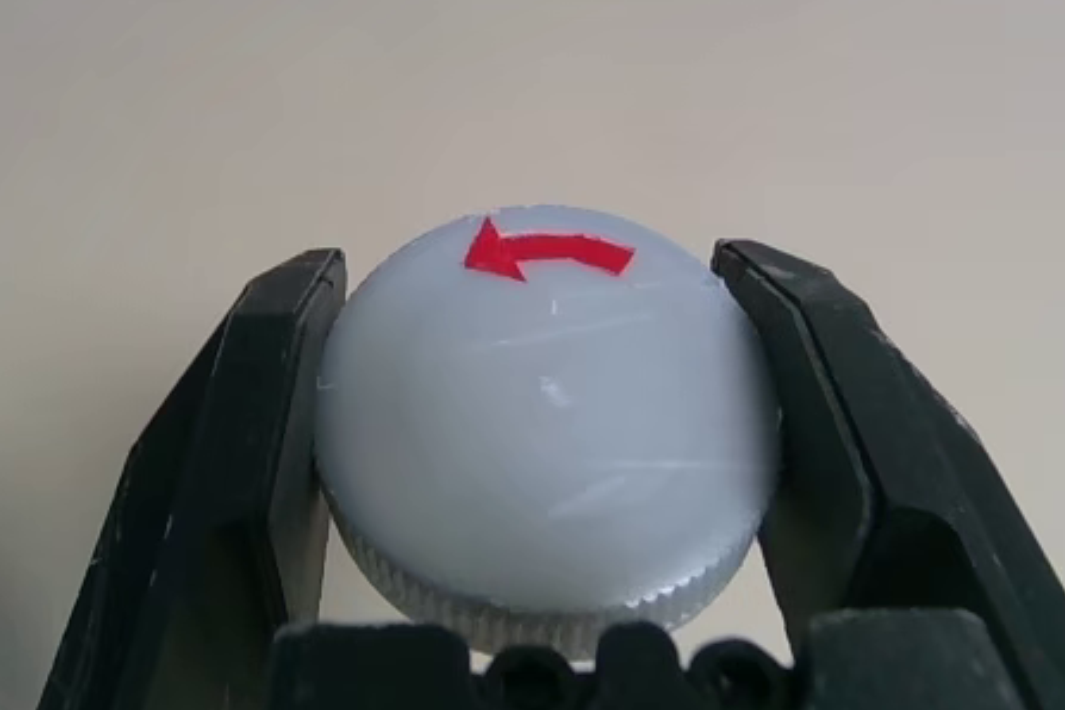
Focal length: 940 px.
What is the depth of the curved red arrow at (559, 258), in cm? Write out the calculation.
Actual span ≈ 1.9 cm
Edge pixels: (469, 243), (624, 269)
Span in the image = √((624 - 469)² + (269 - 243)²) = 157 px
Depth = focal length × actual span / span in the image = 940 × 1.9 / 157 = 11.4 cm
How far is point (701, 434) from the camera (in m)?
0.098
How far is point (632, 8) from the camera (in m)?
0.617
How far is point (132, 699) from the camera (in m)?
0.066
